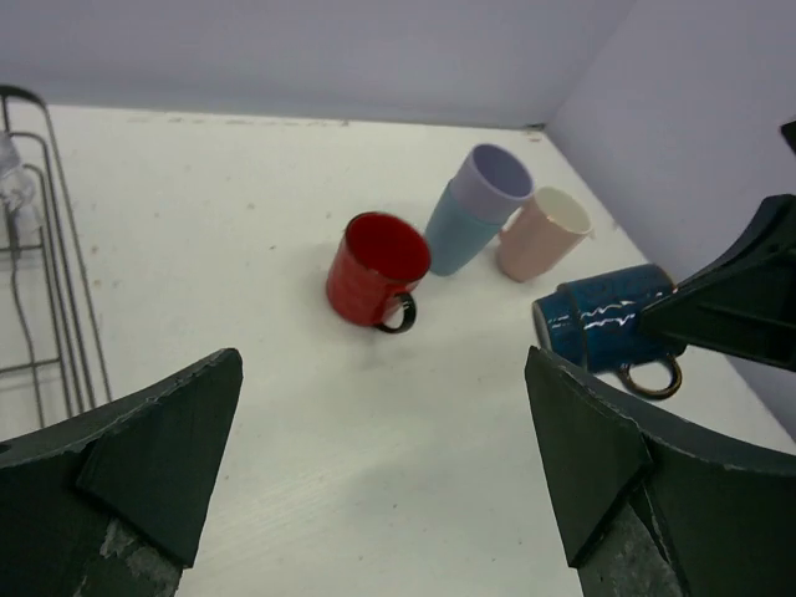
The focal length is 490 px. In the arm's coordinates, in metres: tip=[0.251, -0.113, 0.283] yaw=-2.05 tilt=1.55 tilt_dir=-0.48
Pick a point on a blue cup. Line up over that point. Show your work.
Blue cup: at (606, 333)
Where the gripper would land: (247, 571)
Offset right in the image ≈ 0.160 m
Offset up in the image ≈ 0.098 m
Image right, in the arm's axes = (cos(yaw), sin(yaw)) = (cos(-2.05), sin(-2.05)) = (-0.461, -0.887)
Image up, in the arm's axes = (-sin(yaw), cos(yaw)) = (0.887, -0.461)
Move = offset right × image right + offset up × image up = 0.160 × (-0.461, -0.887) + 0.098 × (0.887, -0.461) = (0.013, -0.187) m
Target = tip + move = (0.251, -0.113) + (0.013, -0.187) = (0.264, -0.300) m
Length of the move = √(0.013² + (-0.187)²) = 0.187 m
Already lined up (within 0.02 m)? 0.187 ≥ 0.02, so no
